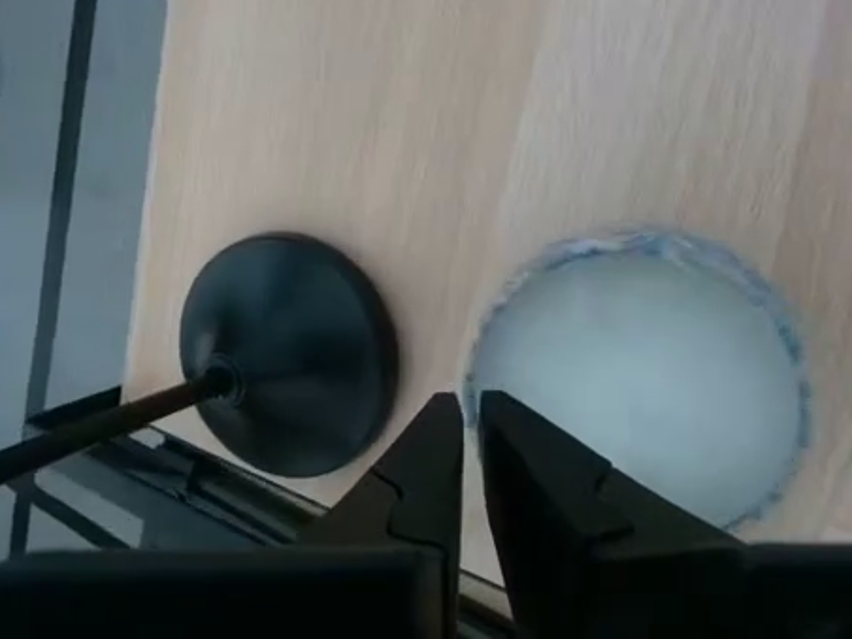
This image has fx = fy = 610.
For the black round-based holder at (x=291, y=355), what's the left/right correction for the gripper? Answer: 4.0 cm left
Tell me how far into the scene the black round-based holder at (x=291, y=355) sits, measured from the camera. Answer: 15.7 cm
